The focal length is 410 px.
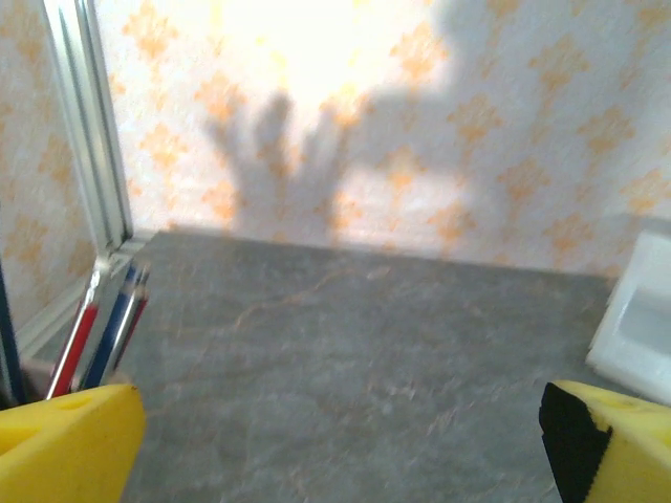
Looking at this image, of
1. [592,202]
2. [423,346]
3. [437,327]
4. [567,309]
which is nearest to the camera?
[423,346]

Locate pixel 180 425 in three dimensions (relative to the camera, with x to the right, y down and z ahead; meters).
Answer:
(-0.101, 0.117, 0.277)

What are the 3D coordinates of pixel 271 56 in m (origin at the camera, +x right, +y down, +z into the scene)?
(-0.063, -0.209, 0.436)

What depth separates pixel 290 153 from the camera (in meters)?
0.486

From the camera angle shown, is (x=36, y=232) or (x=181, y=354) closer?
(x=181, y=354)

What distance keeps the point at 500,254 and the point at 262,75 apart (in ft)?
1.174

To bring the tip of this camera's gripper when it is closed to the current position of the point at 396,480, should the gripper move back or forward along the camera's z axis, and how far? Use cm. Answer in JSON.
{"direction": "forward", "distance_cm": 16.0}

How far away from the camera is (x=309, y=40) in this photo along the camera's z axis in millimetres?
425

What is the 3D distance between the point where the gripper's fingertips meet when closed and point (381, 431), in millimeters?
213

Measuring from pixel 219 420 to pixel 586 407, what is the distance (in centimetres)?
25.6

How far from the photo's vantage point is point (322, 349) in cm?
35.2

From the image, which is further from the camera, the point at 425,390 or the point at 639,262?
the point at 639,262

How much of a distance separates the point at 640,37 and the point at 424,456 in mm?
439

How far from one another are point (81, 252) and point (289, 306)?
270 millimetres

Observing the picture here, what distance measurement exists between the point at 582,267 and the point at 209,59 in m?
0.513

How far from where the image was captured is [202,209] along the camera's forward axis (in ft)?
1.740

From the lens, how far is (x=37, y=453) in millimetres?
66

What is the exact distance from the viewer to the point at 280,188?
19.98 inches

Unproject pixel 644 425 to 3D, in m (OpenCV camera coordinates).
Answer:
(0.053, 0.029, 0.069)

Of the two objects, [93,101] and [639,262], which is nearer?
[639,262]

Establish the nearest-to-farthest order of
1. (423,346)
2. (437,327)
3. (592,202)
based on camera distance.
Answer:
(423,346)
(437,327)
(592,202)

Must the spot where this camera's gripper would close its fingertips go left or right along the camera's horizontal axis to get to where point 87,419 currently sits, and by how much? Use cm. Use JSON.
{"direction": "left", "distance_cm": 4.8}

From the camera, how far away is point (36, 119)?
0.395 m

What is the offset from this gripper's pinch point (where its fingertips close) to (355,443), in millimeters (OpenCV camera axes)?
(16, 93, 181)

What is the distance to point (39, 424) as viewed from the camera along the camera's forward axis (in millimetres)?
73

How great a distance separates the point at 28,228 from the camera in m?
0.398

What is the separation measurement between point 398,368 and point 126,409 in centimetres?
27.3
